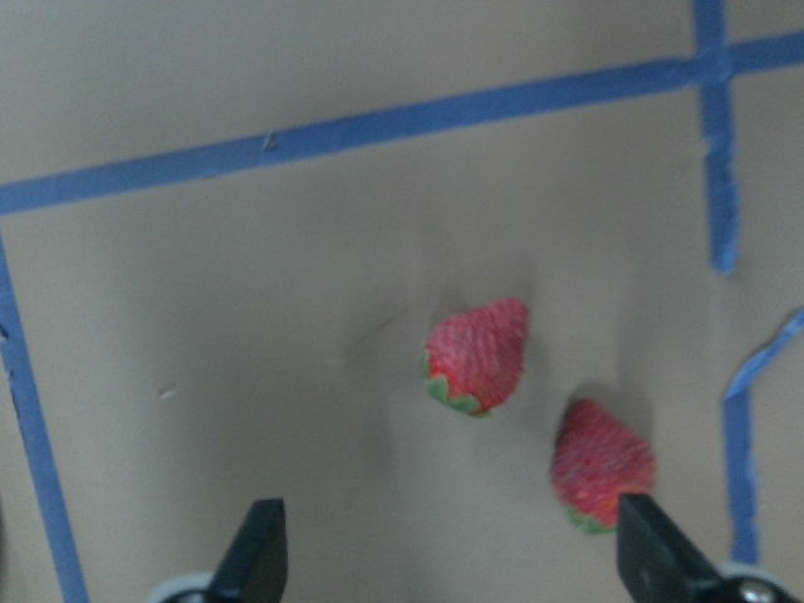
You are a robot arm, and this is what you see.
Question: The strawberry @ column 472, row 351, left or right of the fingertips, and how much? Report lengths in inches.
Answer: Right by 0.3 in

Question: Is the gripper going to be short of the strawberry @ column 472, row 351 even after moving 0.4 in in the direction it points? Reply YES or NO.
Answer: YES

